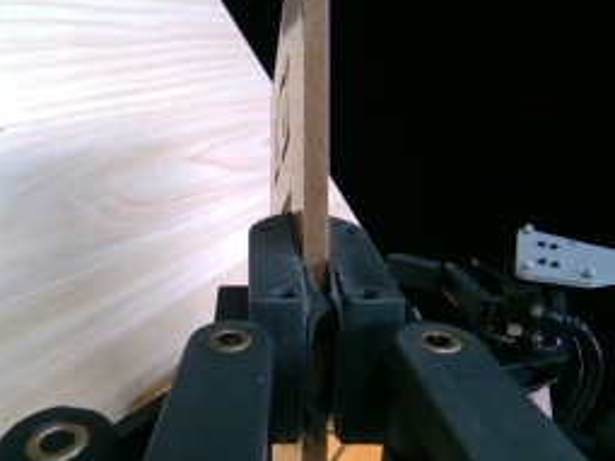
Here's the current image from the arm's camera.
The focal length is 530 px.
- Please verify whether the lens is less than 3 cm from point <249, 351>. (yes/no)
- no
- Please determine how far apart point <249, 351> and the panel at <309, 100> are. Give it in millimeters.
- 47 mm
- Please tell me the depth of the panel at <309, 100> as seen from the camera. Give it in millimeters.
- 94 mm
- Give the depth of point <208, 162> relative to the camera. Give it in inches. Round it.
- 13 in
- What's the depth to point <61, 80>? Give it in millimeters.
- 271 mm
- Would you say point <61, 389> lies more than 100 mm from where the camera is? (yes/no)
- yes
